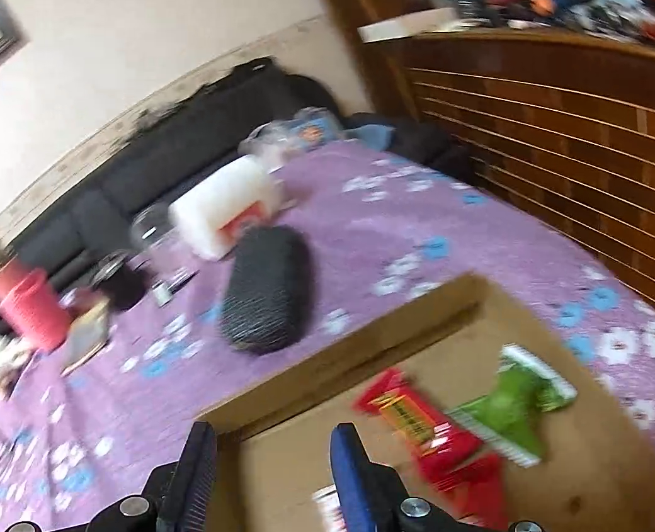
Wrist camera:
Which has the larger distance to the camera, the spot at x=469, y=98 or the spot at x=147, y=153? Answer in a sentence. Between the spot at x=469, y=98 and the spot at x=147, y=153, the more distant from the lens is the spot at x=147, y=153.
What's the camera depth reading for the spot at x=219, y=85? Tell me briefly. The depth of the spot at x=219, y=85 is 54.0 inches.
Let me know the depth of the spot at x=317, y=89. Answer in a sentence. Looking through the camera, the spot at x=317, y=89 is about 55.8 inches away.
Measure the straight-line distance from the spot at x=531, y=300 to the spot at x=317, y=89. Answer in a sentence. Between the spot at x=531, y=300 and the spot at x=317, y=89, the distance is 54.8 inches.
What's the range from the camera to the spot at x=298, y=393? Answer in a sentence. The picture puts the spot at x=298, y=393 at a depth of 9.0 inches.
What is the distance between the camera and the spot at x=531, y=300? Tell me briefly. The depth at the spot at x=531, y=300 is 9.2 inches.
